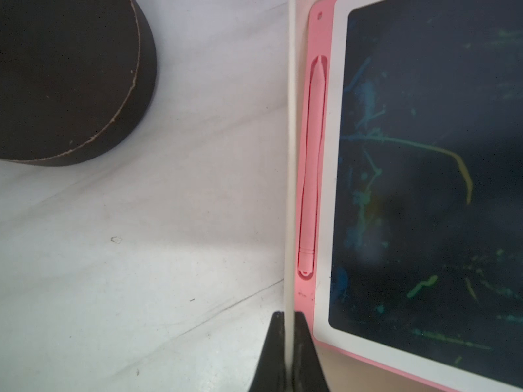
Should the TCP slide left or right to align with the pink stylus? Right
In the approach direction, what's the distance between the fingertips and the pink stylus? Around 2.7in
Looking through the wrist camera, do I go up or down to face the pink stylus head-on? Up
